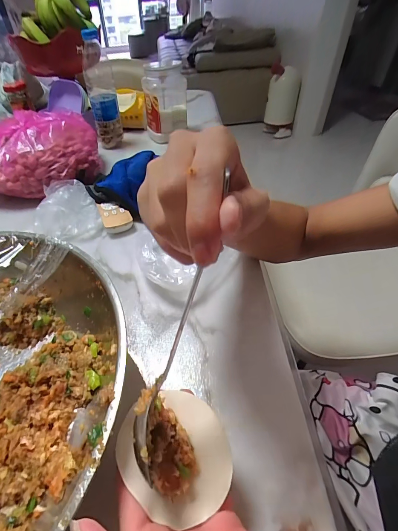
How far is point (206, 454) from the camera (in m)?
0.162
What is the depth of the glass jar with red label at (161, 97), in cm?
67.5
